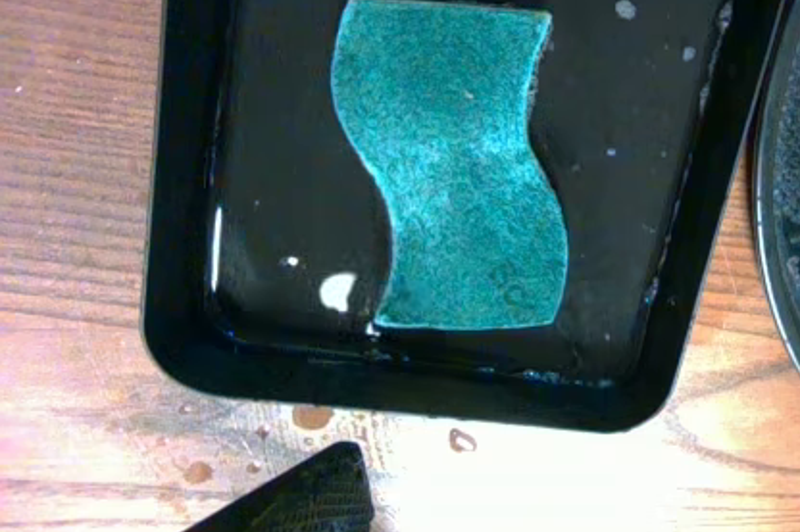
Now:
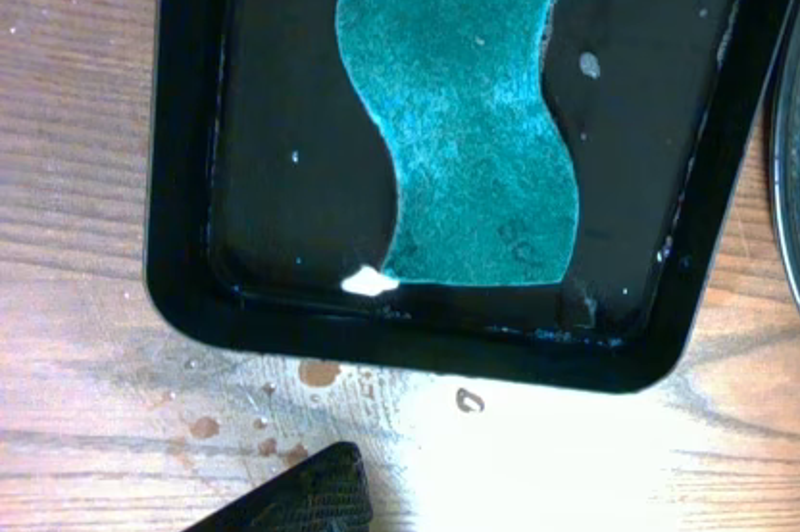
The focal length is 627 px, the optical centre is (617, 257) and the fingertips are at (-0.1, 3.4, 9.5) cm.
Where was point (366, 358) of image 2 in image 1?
[359, 400]
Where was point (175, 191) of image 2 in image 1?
[174, 240]
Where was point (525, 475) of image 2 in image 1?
[518, 513]
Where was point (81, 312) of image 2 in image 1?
[77, 359]
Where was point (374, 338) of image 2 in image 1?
[367, 381]
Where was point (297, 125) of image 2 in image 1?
[294, 174]
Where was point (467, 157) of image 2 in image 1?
[458, 205]
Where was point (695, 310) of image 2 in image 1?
[683, 346]
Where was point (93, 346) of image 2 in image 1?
[88, 393]
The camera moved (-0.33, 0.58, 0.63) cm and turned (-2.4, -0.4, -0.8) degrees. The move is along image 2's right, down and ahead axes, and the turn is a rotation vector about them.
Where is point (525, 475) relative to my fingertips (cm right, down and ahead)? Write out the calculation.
In image 1: (518, 513)
Lens distortion: small
Without the rotation = (518, 513) rotated by (2.4, 0.4, 0.8) degrees = (521, 481)
Shift in y = 481 − 475 = 6 px, too small to triangulate
Depth ≈ 30.0 cm
Right of the camera = (x − centre x) × depth ÷ focal length = (525 − 617) × 30.0 ÷ 627 = -4.4 cm
Down from the camera = (y − centre y) × depth ÷ focal length = (475 − 257) × 30.0 ÷ 627 = 10.4 cm
From the fingertips = (right, down, depth) − fingertips = (-4.4, 10.4, 30.0) − (-0.1, 3.4, 9.5) = (-4.3, 7.0, 20.5) cm
Between the fingers? no
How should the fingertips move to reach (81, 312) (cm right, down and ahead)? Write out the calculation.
In image 1: (77, 359)
Lens distortion: small, but there's too little parallax to triangulate reliably
Depth ≈ 22.8 cm
Right of the camera ≈ -19.8 cm
Down from the camera ≈ 2.0 cm
From the fingertips = (right, down, depth) − fingertips = (-19.8, 2.0, 22.8) − (-0.1, 3.4, 9.5) = (-19.7, -1.4, 13.3) cm
Between the fingers? no
